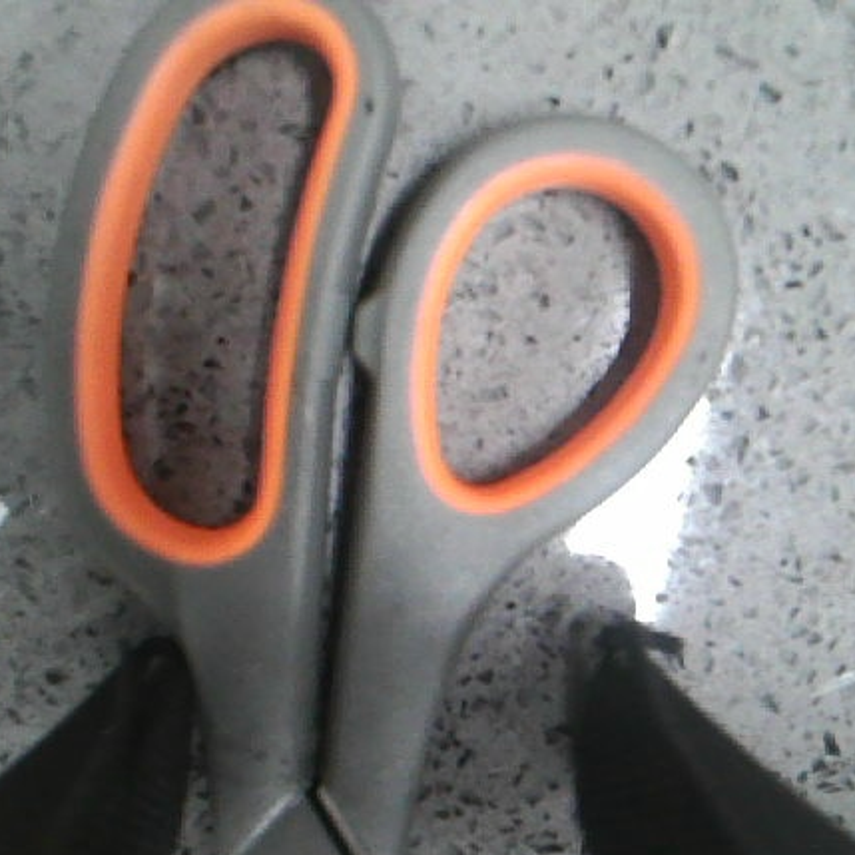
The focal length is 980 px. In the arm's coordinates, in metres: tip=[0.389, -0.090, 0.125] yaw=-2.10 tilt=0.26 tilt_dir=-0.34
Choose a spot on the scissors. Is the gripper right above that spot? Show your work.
Scissors: pixel (335, 600)
Where the gripper would land: (390, 715)
Gap right in the picture ≈ -0.008 m
Gap up in the picture ≈ 0.014 m
Picture right, in the arm's axes = (cos(yaw), sin(yaw)) = (cos(-2.10), sin(-2.10)) = (-0.505, -0.863)
Picture up, in the arm's axes = (-sin(yaw), cos(yaw)) = (0.863, -0.505)
Move = gap right × picture right + gap up × picture up = -0.008 × (-0.505, -0.863) + 0.014 × (0.863, -0.505) = (0.016, 0.000) m
Goal = tip + move = (0.389, -0.090) + (0.016, 0.000) = (0.405, -0.090) m
Length of the move = √(0.016² + 0.000²) = 0.016 m
Lined up (within 0.02 m)? 0.016 < 0.02, so yes
